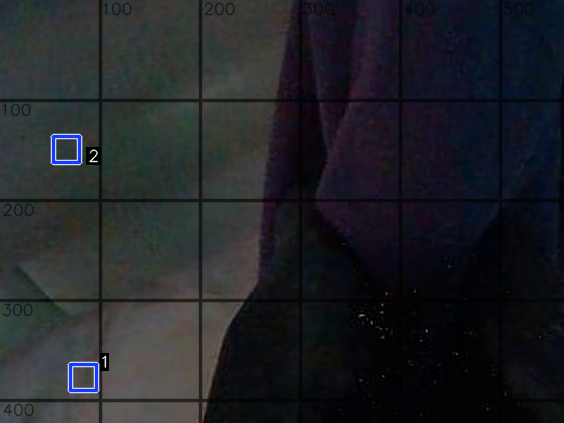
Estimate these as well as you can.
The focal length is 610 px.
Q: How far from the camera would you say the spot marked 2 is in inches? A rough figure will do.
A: 21 in.
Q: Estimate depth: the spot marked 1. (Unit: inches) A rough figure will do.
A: 32 in.
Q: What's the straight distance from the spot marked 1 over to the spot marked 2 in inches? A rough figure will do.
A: 16 in.
